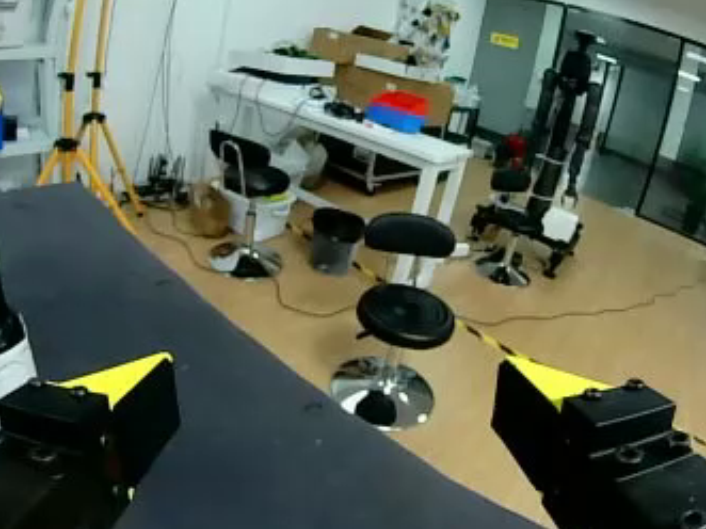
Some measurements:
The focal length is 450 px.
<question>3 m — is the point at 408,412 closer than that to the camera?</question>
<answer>Yes.</answer>
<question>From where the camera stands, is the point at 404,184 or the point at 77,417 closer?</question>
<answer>The point at 77,417.</answer>
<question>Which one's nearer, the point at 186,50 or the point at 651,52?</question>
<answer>The point at 186,50.</answer>
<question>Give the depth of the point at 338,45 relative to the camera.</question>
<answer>2.82 m.</answer>
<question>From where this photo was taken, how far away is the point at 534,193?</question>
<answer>2.73 m.</answer>
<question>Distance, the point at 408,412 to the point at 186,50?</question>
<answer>2.28 m.</answer>
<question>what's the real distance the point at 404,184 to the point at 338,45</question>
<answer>1.22 m.</answer>
